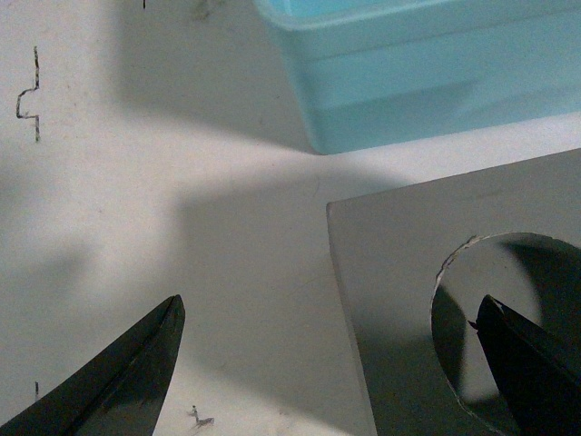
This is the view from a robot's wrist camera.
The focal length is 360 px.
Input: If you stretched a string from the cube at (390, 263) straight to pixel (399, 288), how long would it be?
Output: 0.7 centimeters.
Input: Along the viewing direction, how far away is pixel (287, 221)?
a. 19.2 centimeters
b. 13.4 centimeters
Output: a
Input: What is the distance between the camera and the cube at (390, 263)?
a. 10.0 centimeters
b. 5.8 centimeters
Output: a
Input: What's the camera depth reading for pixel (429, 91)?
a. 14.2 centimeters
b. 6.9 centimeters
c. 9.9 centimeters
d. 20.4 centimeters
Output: a
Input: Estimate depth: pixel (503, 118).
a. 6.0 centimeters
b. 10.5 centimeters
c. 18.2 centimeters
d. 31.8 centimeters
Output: c
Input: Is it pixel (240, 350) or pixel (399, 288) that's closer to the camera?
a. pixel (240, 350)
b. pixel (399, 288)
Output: b
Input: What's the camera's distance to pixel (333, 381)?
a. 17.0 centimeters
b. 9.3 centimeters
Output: a
